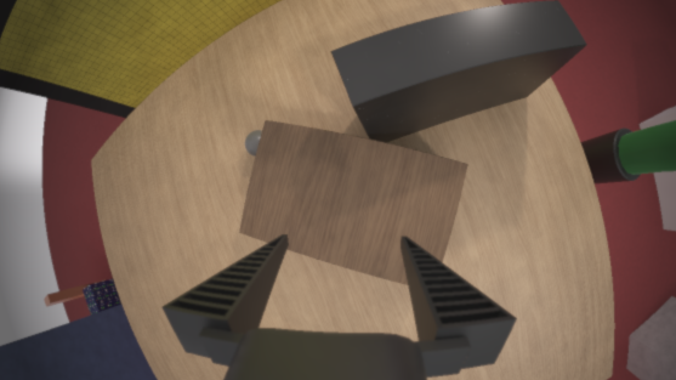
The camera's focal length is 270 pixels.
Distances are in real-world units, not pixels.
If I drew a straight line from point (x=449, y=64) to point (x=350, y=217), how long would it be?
Roughly 175 millimeters
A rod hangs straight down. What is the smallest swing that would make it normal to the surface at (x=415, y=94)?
Roughly 90°
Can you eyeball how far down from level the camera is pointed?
Roughly 76°
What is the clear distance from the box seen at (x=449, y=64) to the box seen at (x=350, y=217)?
Roughly 8 millimeters
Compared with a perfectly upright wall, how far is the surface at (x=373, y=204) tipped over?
Roughly 90°
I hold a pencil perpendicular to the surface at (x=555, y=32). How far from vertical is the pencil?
Roughly 0°
